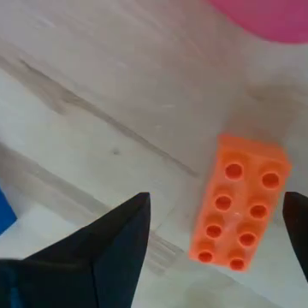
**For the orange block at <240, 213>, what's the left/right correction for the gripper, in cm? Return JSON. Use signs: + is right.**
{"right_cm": 1.2}

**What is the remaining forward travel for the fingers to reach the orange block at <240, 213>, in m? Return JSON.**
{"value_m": 0.013}

